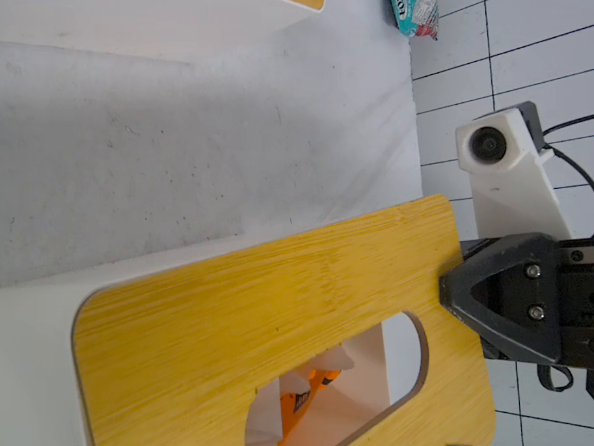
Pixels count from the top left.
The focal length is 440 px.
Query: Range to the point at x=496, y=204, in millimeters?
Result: Approximately 290 millimeters
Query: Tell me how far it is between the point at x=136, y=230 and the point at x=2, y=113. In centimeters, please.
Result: Approximately 9.3 centimeters
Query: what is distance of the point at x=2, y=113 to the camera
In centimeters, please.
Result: Approximately 17.9 centimeters
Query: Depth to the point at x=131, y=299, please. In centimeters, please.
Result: Approximately 12.1 centimeters
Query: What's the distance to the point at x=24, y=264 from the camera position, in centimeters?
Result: Approximately 18.3 centimeters
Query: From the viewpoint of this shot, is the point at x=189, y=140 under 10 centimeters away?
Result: No
